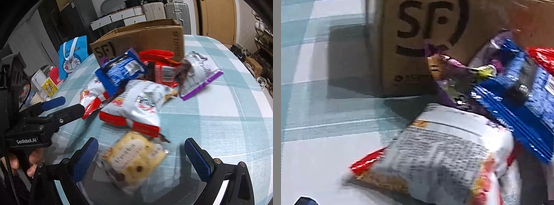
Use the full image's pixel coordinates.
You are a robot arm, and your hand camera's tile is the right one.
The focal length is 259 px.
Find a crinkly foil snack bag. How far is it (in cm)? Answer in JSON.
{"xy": [443, 173], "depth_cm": 16.5}
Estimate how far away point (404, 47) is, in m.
0.239
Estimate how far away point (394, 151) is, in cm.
18.9
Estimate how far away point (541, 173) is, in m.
0.239
